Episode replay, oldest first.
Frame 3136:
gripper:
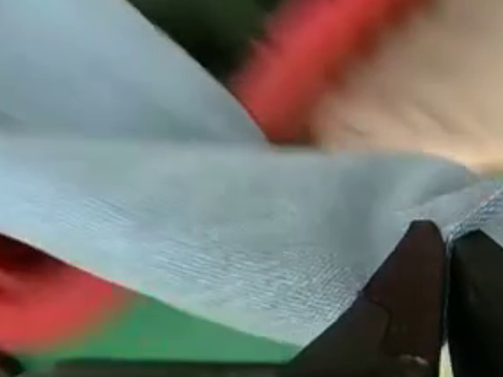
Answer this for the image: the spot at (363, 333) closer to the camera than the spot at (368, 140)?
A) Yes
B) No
A)
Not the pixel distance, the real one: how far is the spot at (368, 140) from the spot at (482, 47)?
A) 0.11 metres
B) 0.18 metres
A)
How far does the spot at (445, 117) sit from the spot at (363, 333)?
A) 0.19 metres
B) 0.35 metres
B)
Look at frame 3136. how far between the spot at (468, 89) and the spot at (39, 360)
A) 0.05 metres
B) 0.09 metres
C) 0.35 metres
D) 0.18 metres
C)
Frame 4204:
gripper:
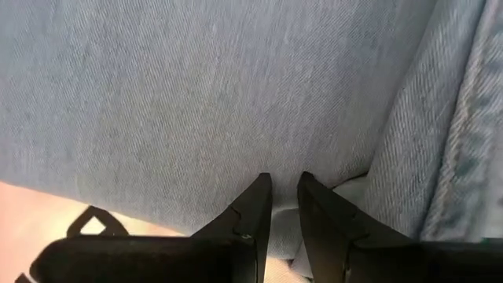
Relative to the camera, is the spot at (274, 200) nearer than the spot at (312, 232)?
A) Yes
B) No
B)
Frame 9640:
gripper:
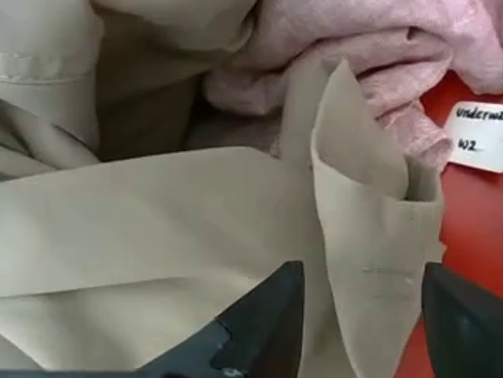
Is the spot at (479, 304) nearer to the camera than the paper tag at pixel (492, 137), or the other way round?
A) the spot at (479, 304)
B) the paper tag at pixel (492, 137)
A)
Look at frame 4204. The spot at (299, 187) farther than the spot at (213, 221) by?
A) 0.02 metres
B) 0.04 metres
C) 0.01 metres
B)
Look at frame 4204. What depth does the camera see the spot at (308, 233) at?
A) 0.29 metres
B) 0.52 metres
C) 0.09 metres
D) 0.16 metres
C)
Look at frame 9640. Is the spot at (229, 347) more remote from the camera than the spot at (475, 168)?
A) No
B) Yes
A)
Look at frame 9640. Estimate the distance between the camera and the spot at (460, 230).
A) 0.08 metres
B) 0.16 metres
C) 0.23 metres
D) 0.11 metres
C)
